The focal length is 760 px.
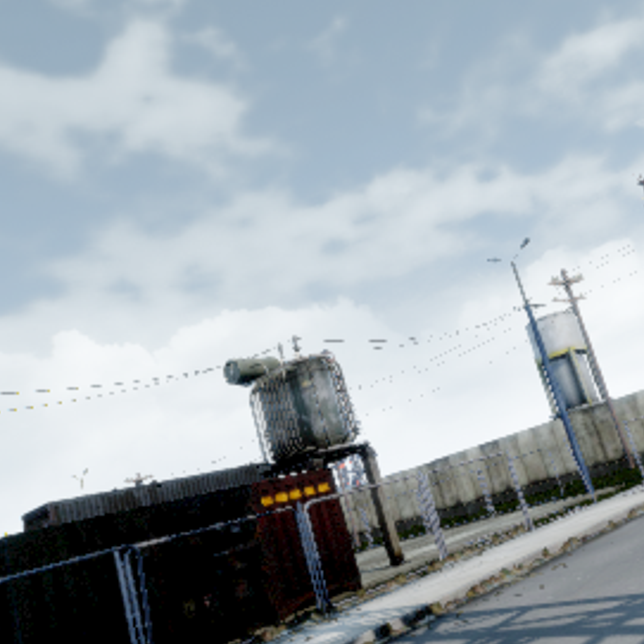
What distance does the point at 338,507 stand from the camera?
18.9 metres

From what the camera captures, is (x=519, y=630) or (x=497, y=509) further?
(x=497, y=509)

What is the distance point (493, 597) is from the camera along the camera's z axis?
1191 centimetres

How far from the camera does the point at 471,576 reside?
1387 cm

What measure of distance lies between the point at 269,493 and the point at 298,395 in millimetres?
5331

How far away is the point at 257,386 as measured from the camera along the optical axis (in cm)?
2324

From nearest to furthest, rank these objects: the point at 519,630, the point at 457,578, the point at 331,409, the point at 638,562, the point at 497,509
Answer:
the point at 519,630 → the point at 638,562 → the point at 457,578 → the point at 331,409 → the point at 497,509

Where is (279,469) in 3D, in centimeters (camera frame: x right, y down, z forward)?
(-106, 436, 2231)

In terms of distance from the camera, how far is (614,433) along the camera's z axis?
36807mm

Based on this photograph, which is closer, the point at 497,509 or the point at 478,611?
the point at 478,611

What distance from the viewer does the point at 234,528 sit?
1676 cm

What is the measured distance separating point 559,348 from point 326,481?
43.3 meters

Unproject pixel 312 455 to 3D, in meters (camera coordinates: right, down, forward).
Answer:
(-0.10, 3.81, 21.41)

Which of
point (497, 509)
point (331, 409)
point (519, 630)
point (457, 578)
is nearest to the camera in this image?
point (519, 630)

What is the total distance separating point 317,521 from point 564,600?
9.17 metres

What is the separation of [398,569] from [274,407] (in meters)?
6.10

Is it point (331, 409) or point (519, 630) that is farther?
point (331, 409)

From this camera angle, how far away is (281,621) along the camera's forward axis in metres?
16.5

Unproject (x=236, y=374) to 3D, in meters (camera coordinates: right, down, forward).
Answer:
(-2.49, 1.74, 24.38)

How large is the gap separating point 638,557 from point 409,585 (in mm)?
5530

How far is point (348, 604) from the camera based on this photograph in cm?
1461

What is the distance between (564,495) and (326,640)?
24.0m

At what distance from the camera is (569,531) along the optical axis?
16556 mm
